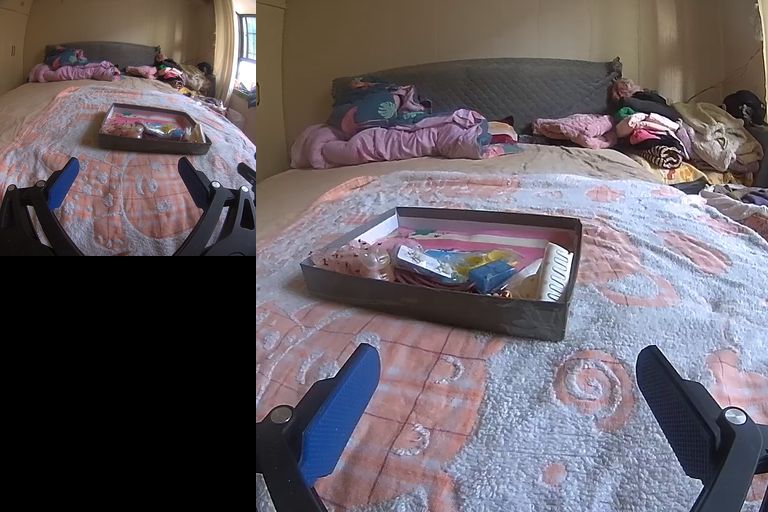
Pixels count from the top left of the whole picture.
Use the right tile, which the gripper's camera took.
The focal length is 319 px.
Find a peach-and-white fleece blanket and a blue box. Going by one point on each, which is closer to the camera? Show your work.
Peach-and-white fleece blanket: pixel (615, 438), depth ≈ 17.4 cm
Blue box: pixel (492, 274), depth ≈ 31.4 cm
Depths: 17.4 < 31.4
Closer to the camera: peach-and-white fleece blanket
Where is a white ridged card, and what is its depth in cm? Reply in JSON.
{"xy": [556, 274], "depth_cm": 28.1}
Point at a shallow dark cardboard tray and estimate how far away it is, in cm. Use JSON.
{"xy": [438, 306], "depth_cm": 27.4}
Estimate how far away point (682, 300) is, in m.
0.31
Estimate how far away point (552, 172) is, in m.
1.00
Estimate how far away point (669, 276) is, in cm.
35.2
